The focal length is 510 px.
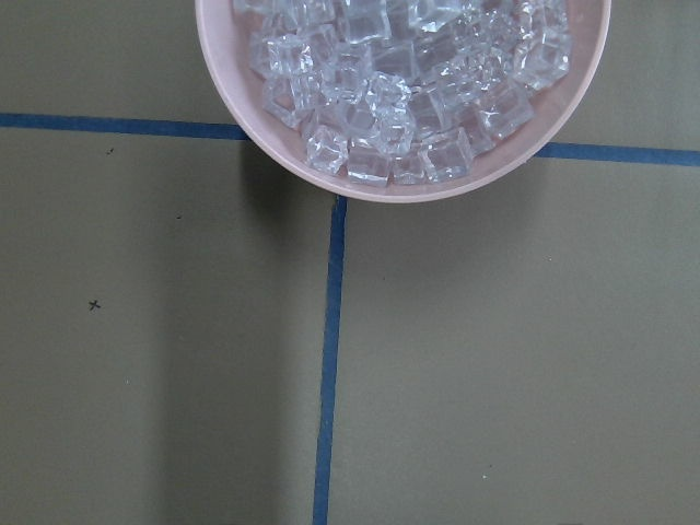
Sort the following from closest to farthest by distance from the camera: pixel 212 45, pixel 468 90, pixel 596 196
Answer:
pixel 212 45
pixel 468 90
pixel 596 196

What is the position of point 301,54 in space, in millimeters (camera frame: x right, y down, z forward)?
(-28, -117, 286)

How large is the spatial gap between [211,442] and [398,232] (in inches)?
7.78

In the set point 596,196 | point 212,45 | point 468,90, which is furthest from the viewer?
point 596,196

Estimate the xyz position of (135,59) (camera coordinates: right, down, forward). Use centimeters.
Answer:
(-14.9, -13.8, 34.7)

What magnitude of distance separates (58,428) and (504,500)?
31.9cm

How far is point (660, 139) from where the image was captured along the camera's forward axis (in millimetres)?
341

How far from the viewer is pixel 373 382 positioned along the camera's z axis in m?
0.35

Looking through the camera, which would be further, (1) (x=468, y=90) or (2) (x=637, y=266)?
(2) (x=637, y=266)

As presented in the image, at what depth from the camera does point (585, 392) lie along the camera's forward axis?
1.146ft

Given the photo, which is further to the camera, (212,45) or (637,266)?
(637,266)

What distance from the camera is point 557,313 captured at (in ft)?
1.14

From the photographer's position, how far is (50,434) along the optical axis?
359 mm

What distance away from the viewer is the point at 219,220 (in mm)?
350

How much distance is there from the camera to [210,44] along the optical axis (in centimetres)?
24.9

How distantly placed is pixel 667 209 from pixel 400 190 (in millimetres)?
203

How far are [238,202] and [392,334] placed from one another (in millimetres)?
140

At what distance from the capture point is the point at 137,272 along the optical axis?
35.3 cm

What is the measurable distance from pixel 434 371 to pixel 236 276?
15.3cm

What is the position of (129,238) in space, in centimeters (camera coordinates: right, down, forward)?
(-15.5, -1.5, 35.2)

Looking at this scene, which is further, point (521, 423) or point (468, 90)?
point (521, 423)

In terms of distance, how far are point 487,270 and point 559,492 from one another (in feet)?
0.54

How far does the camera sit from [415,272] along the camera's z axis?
34.9cm
